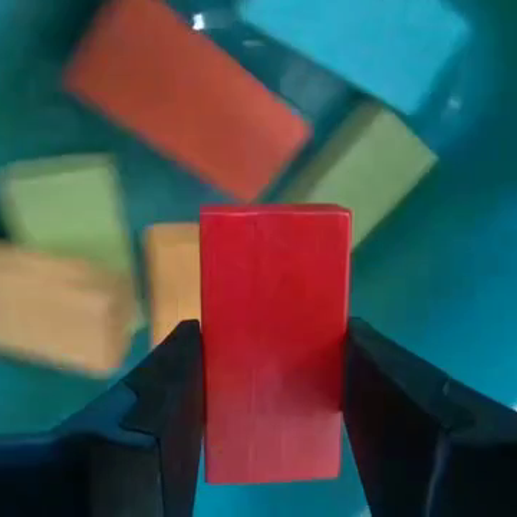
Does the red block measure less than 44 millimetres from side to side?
yes
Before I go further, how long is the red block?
I'd say 59 millimetres.
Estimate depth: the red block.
That's 93 millimetres.
